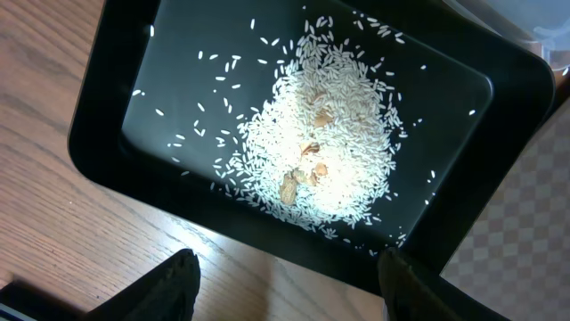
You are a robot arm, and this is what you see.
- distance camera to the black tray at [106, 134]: 0.213 meters
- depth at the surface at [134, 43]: 0.202 meters
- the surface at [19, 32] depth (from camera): 0.209 meters
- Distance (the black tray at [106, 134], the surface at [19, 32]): 0.096 meters
